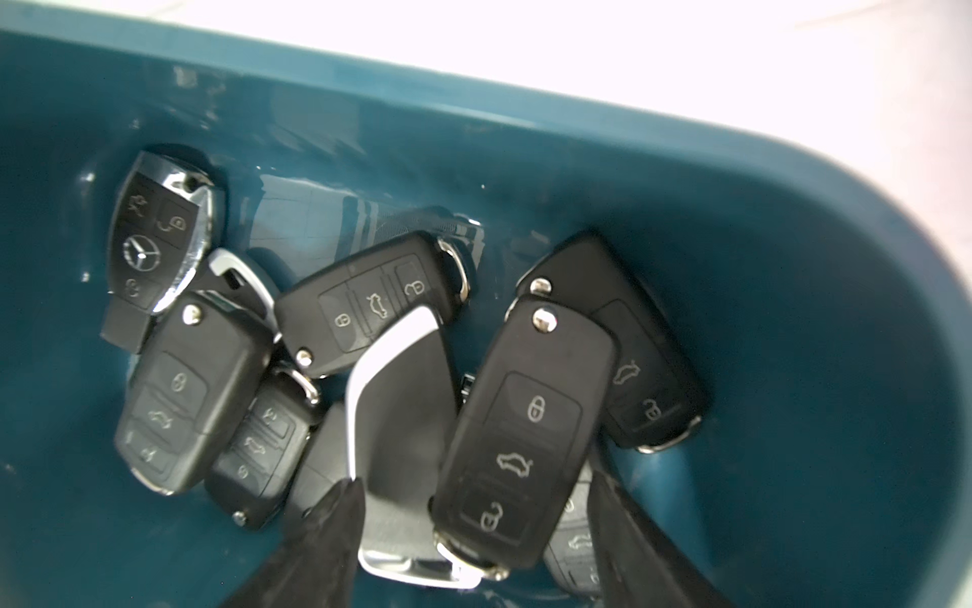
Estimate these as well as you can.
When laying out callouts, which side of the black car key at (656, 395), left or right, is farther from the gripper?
right
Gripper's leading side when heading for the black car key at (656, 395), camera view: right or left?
right
